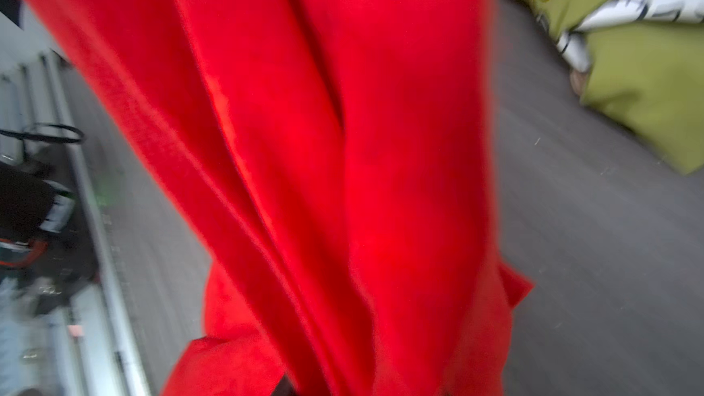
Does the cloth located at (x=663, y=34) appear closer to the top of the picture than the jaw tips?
Yes.
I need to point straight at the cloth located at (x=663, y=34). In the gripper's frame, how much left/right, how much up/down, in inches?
It's 8.7in to the right and 4.3in up in the gripper's frame.
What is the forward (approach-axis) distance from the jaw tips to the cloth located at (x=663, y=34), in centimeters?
16.6cm forward.
